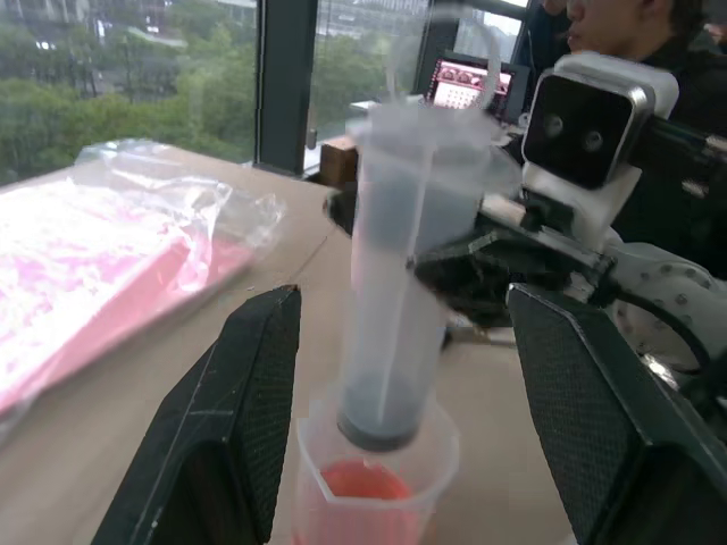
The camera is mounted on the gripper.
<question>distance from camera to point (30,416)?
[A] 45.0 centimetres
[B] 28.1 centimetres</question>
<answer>B</answer>
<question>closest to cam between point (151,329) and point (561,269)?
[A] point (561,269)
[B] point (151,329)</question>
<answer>A</answer>
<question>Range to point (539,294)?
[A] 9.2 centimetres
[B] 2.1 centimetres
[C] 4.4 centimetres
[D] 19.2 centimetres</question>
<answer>A</answer>
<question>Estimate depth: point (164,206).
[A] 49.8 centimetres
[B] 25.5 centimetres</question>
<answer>A</answer>
